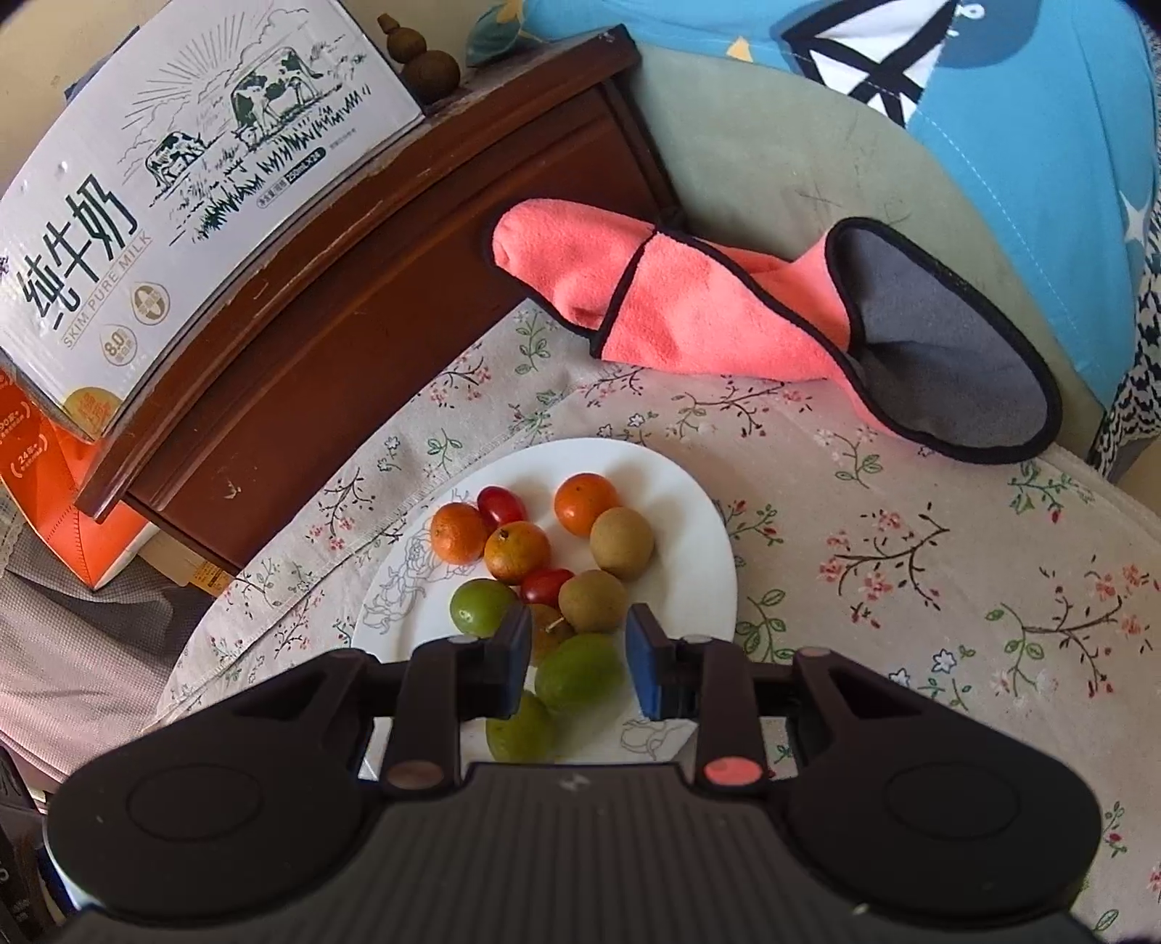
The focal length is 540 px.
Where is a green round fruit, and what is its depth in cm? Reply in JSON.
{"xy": [582, 673], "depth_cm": 18.8}
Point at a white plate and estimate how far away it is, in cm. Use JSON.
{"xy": [687, 584], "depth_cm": 21.3}
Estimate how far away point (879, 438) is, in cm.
22.1
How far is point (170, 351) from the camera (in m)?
0.288
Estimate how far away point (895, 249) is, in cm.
20.1
